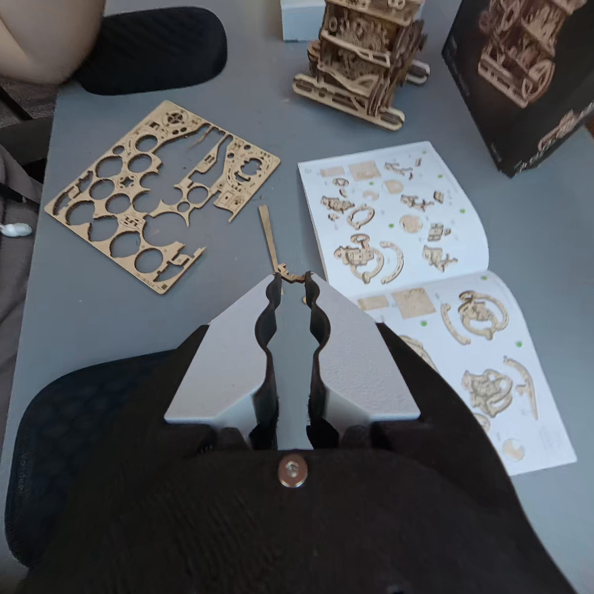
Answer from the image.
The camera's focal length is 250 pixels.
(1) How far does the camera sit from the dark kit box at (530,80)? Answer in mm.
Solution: roughly 206 mm
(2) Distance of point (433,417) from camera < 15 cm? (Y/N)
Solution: Y
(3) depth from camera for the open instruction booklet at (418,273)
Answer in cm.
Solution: roughly 21.5 cm
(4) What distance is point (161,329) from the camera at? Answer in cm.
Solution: roughly 21.4 cm
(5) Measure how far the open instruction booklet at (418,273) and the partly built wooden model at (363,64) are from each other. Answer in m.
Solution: roughly 0.213 m
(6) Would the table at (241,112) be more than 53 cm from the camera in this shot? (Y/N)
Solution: N
